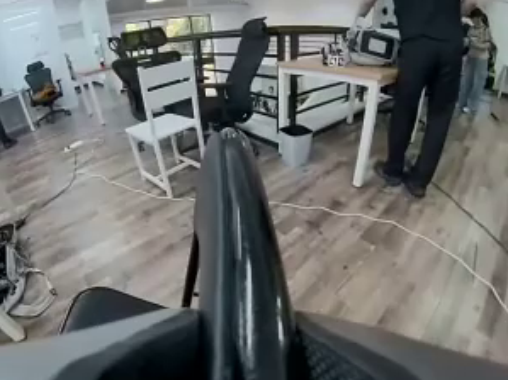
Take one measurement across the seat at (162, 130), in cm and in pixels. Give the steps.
Real size ≈ 51.2 cm
Endpoints: (128, 135), (201, 126)
Size in pixels = √((201 − 128)² + (135 − 126)²) = 74 px
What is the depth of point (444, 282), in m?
0.997
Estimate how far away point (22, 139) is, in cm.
330.8
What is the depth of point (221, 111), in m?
1.938
